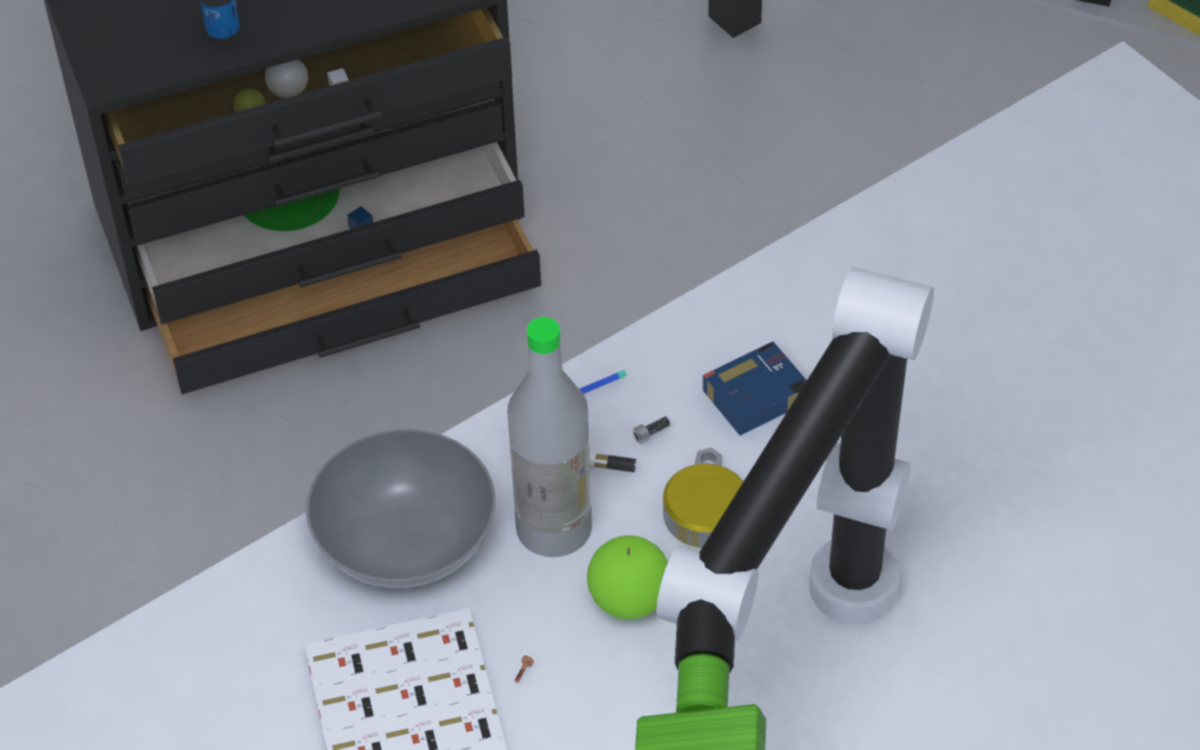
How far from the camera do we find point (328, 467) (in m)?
2.540

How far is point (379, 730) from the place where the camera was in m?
2.391

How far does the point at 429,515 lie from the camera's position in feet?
8.419

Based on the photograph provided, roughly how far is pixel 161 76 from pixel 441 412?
1.957 feet

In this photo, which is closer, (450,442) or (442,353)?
(450,442)

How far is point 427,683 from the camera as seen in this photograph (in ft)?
7.949

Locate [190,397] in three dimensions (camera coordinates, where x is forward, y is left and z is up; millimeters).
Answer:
(3565, 568, -32)

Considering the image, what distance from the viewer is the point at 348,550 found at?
253.0 cm

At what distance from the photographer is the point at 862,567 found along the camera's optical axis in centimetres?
243.3

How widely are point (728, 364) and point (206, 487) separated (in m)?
1.061

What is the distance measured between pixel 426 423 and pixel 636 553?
1.122 meters

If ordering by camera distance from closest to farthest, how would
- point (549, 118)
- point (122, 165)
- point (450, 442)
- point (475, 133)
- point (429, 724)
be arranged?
point (429, 724), point (450, 442), point (122, 165), point (475, 133), point (549, 118)

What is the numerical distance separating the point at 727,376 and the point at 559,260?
1.103 metres

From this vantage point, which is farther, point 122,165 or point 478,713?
point 122,165

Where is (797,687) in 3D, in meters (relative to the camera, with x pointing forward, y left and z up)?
(2.434, -0.187, -0.296)

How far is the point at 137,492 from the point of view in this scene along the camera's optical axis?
3462mm

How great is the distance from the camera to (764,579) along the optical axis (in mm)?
2514
